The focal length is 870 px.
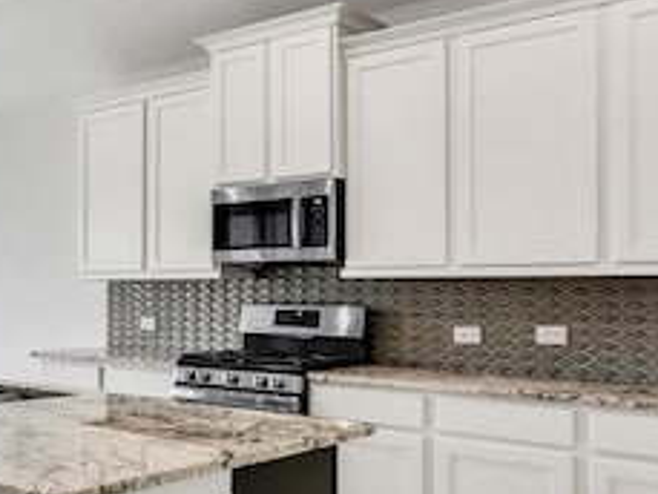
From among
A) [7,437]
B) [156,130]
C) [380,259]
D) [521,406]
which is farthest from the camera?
[156,130]

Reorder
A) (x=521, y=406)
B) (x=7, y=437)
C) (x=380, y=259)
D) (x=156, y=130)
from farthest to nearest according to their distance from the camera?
(x=156, y=130)
(x=380, y=259)
(x=521, y=406)
(x=7, y=437)

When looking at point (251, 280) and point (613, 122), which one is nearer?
point (613, 122)

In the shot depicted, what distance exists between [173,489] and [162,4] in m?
3.29

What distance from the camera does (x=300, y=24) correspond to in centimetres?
406

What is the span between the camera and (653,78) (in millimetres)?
3384

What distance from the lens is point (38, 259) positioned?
564 cm

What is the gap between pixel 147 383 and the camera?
4.43 metres

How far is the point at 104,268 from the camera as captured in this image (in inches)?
192

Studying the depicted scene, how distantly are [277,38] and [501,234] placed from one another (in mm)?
1376

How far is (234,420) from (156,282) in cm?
296

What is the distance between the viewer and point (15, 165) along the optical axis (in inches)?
227

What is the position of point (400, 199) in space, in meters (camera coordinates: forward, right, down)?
(3.91, 0.28, -0.20)

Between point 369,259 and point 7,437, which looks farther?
point 369,259

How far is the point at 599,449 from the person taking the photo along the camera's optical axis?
3.23 meters

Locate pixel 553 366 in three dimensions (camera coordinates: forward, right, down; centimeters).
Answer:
(386, 88, 50)

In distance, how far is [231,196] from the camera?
4.27 m

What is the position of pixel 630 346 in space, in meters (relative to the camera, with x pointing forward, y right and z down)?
(3.73, 1.14, 0.39)

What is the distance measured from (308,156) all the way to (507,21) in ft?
3.24

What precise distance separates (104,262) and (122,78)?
3.97 feet

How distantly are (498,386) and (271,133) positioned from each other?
155 centimetres

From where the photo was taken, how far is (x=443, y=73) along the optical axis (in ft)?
12.5
